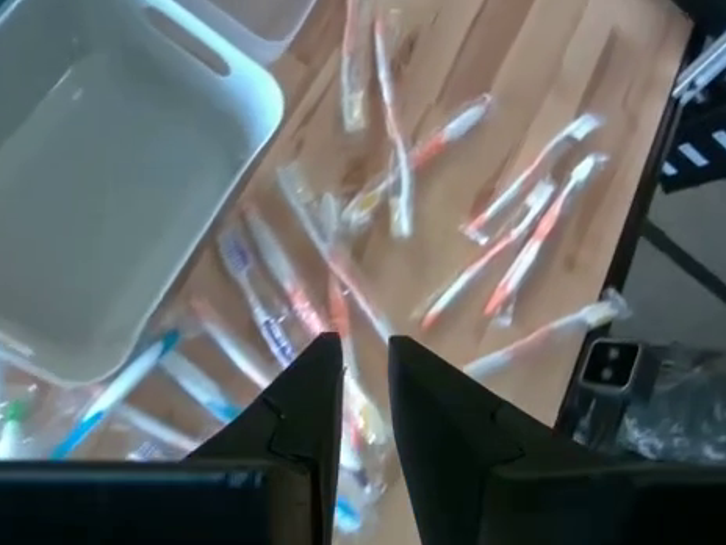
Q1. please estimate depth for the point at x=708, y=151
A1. Approx. 71.9 cm.

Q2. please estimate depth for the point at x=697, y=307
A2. Approx. 183.8 cm.

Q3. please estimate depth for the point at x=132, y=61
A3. Approx. 31.5 cm.

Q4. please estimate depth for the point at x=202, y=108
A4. Approx. 32.7 cm.

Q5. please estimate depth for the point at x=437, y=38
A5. Approx. 43.7 cm.

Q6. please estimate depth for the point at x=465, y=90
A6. Approx. 44.2 cm.

